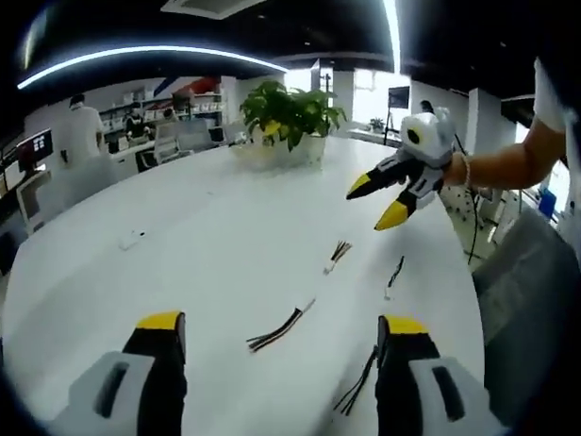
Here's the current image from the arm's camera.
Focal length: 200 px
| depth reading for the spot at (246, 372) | 0.136 m |
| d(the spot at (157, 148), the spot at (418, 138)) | 2.972 m |
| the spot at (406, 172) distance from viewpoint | 0.262 m |
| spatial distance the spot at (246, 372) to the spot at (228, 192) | 0.423 m |
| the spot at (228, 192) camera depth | 0.489 m |
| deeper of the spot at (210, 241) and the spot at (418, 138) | the spot at (210, 241) |
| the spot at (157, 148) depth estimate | 2.213 m |
